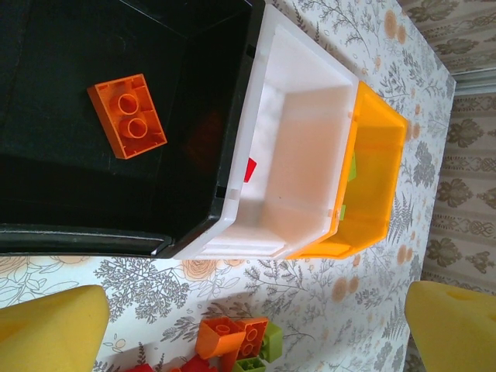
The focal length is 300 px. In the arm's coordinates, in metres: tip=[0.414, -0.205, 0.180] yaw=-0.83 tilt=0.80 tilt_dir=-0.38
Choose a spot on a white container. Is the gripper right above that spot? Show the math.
White container: at (298, 116)
Where the gripper would land: (121, 228)
Offset right in the picture ~ 0.181 m
Offset up in the picture ~ 0.075 m
Picture right, in the arm's axes = (cos(yaw), sin(yaw)) = (cos(-0.83), sin(-0.83)) = (0.675, -0.738)
Picture up, in the arm's axes = (-sin(yaw), cos(yaw)) = (0.738, 0.675)
Move = offset right * picture right + offset up * picture up = 0.181 * (0.675, -0.738) + 0.075 * (0.738, 0.675) = (0.178, -0.083) m
Goal = tip + move = (0.414, -0.205) + (0.178, -0.083) = (0.592, -0.288) m
Distance to move = sqrt(0.178**2 + (-0.083)**2) = 0.196 m
Lined up (within 0.02 m)? 0.196 >= 0.02, so no
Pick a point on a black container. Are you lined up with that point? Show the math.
Black container: at (77, 232)
Where the gripper would land: (121, 228)
Offset right in the picture ~ -0.023 m
Offset up in the picture ~ 0.002 m
Picture right, in the arm's axes = (cos(yaw), sin(yaw)) = (cos(-0.83), sin(-0.83)) = (0.675, -0.738)
Picture up, in the arm's axes = (-sin(yaw), cos(yaw)) = (0.738, 0.675)
Move = offset right * picture right + offset up * picture up = -0.023 * (0.675, -0.738) + 0.002 * (0.738, 0.675) = (-0.014, 0.018) m
Goal = tip + move = (0.414, -0.205) + (-0.014, 0.018) = (0.400, -0.187) m
Distance to move = sqrt((-0.014)**2 + 0.018**2) = 0.023 m
Lined up (within 0.02 m)? 0.023 >= 0.02, so no
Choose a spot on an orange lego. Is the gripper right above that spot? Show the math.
Orange lego: at (128, 115)
Where the gripper would land: (121, 228)
Offset right in the picture ~ 0.016 m
Offset up in the picture ~ 0.068 m
Picture right, in the arm's axes = (cos(yaw), sin(yaw)) = (cos(-0.83), sin(-0.83)) = (0.675, -0.738)
Picture up, in the arm's axes = (-sin(yaw), cos(yaw)) = (0.738, 0.675)
Move = offset right * picture right + offset up * picture up = 0.016 * (0.675, -0.738) + 0.068 * (0.738, 0.675) = (0.061, 0.034) m
Goal = tip + move = (0.414, -0.205) + (0.061, 0.034) = (0.475, -0.171) m
Distance to move = sqrt(0.061**2 + 0.034**2) = 0.070 m
Lined up (within 0.02 m)? 0.070 >= 0.02, so no
